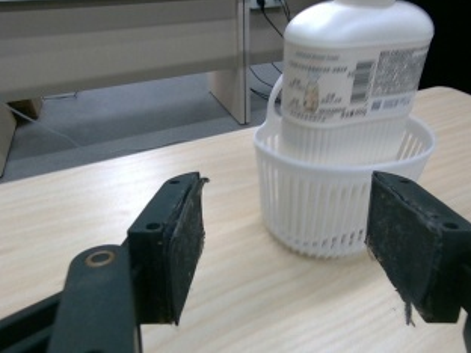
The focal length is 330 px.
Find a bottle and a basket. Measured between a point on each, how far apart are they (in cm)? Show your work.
Bottle: pixel (358, 38), depth ≈ 18.6 cm
Basket: pixel (314, 195), depth ≈ 23.1 cm
Gap across the image ≈ 9.4 cm
Depth gap = 23.1 - 18.6 = 4.5 cm
Distance = sqrt(gap across the image^2 + depth gap^2) = sqrt(9.4^2 + 4.5^2) = 10.4 cm
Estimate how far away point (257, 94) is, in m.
2.002
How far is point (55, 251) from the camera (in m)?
0.276
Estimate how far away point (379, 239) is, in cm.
9.5
